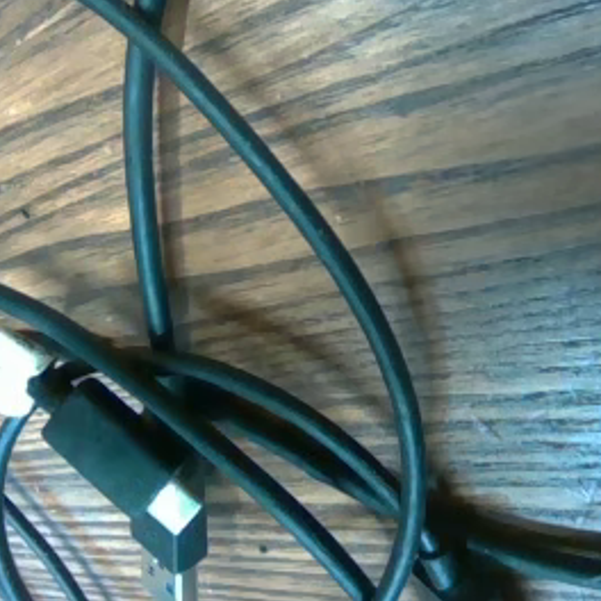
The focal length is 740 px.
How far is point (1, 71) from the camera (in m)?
0.12
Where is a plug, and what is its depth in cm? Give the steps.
Location: (128, 456)
Edge pixels: (114, 505), (189, 454)
Size in pixels = √((189 - 114)² + (505 - 454)²) = 91 px
Real size ≈ 1.5 cm
Distance = focal length × real size / size in pixels = 740 × 1.5 / 91 = 12.2 cm
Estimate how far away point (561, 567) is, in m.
0.11
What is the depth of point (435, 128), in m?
0.09
